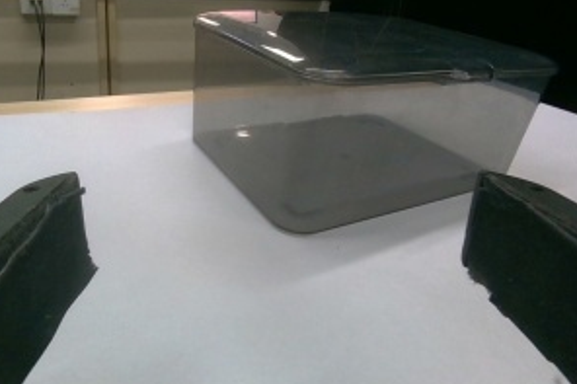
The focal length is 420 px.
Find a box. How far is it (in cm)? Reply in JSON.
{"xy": [361, 114], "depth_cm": 23.3}
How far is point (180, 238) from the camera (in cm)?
24.8
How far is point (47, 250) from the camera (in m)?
0.076
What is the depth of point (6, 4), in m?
1.242
